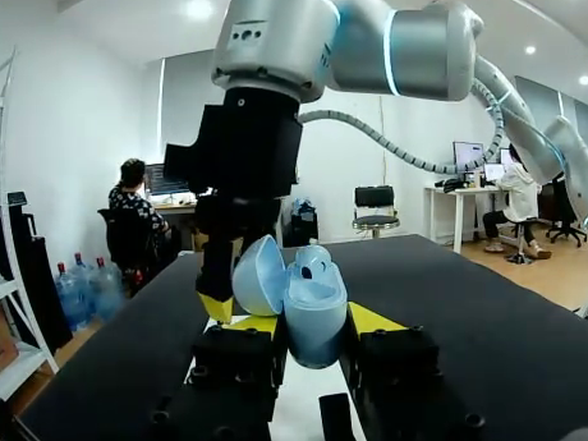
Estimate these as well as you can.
deeper object, the point at (x=432, y=285) vs the point at (x=129, y=102): The point at (x=129, y=102)
camera depth of the point at (x=105, y=336): 1.0 feet
viewer distance to the point at (x=318, y=230): 9.6 feet
d(the point at (x=129, y=102), the point at (x=432, y=285)): 10.7 feet
